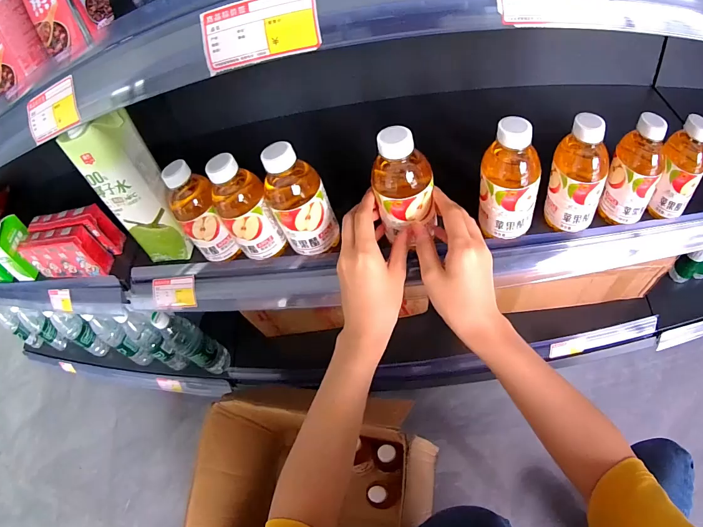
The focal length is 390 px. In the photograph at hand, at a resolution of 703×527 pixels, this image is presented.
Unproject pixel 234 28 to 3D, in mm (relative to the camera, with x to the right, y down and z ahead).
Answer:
(-72, -135, 188)

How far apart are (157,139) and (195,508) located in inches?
25.93

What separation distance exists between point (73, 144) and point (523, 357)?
485 millimetres

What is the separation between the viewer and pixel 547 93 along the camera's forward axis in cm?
53.4

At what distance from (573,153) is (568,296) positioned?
40.3cm

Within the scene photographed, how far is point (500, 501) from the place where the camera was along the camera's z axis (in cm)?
63.5

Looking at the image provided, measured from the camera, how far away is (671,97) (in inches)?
18.14

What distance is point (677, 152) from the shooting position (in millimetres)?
297

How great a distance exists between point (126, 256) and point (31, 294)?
21.51 inches

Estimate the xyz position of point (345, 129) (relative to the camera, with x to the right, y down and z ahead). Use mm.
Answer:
(-12, -214, 590)

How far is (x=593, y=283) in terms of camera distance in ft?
1.94

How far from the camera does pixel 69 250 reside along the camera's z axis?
451 millimetres

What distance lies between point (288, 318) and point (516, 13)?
0.63 metres

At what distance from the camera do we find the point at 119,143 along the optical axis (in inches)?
13.43

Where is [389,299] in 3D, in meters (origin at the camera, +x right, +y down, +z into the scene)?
(0.034, 0.032, 0.346)

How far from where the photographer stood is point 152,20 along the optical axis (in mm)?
204

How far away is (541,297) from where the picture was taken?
25.25 inches
